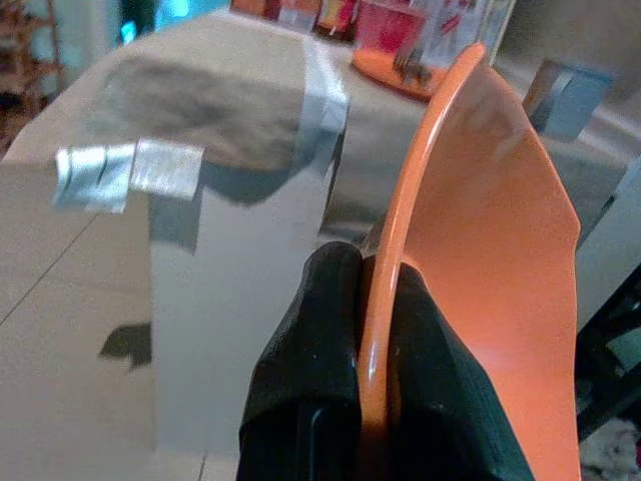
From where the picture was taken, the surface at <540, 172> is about 6 in away.
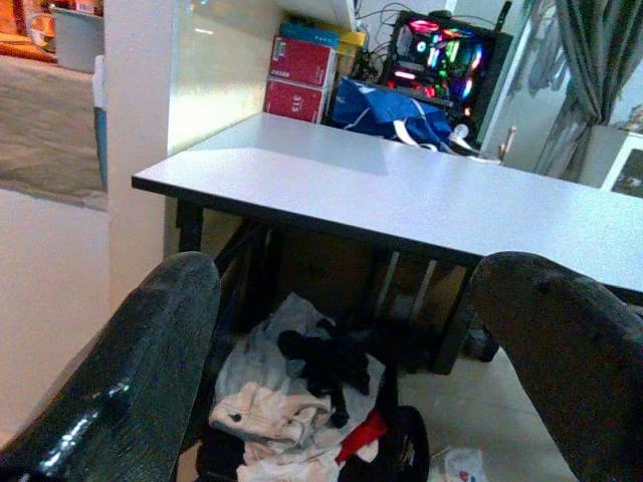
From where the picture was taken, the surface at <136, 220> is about 23 in away.
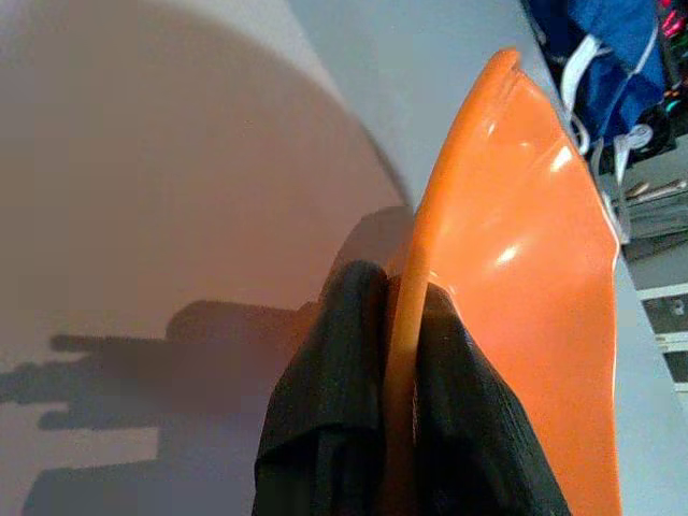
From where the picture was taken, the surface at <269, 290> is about 5 in away.
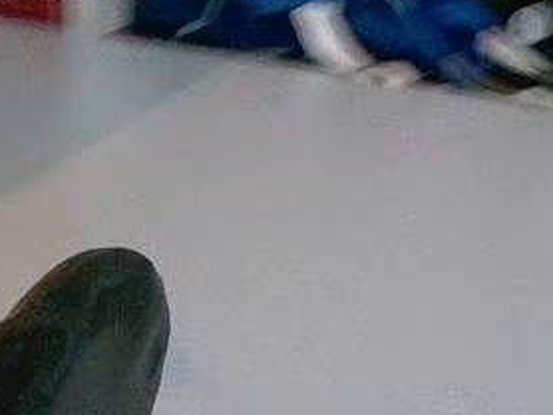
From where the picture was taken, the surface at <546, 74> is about 33 in away.
